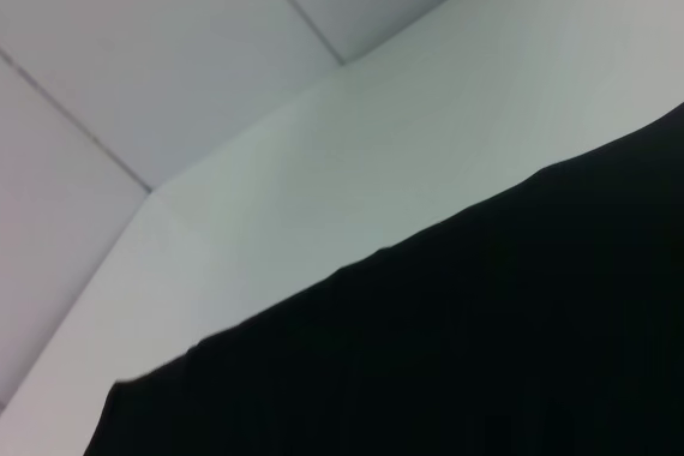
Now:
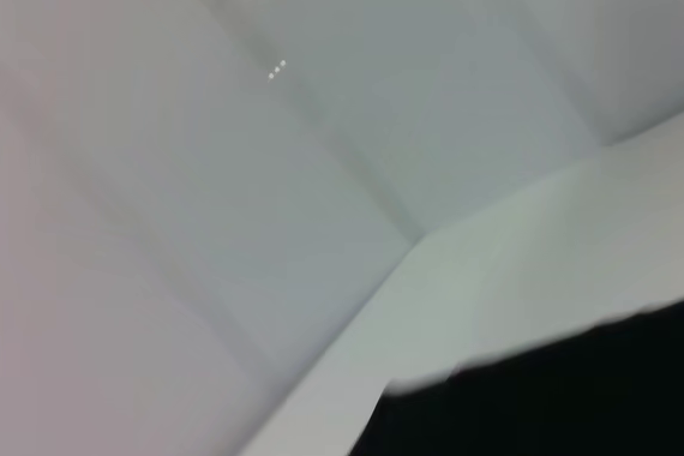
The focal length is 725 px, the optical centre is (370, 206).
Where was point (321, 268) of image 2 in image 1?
[49, 209]
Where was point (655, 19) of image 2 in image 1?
out of view
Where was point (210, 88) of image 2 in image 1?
out of view
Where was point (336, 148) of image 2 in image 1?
[53, 65]
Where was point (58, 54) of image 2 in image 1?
out of view
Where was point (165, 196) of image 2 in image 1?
out of view
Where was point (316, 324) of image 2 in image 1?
[50, 275]
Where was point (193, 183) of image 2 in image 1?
out of view
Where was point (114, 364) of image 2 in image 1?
out of view
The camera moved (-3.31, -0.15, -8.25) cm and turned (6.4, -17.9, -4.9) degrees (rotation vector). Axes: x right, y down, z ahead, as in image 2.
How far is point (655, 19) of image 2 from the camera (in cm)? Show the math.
In image 1: out of view, so can't triangulate
Estimated depth ≈ 87.0 cm
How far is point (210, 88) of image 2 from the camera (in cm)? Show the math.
In image 1: out of view, so can't triangulate
Estimated depth ≈ 115.9 cm
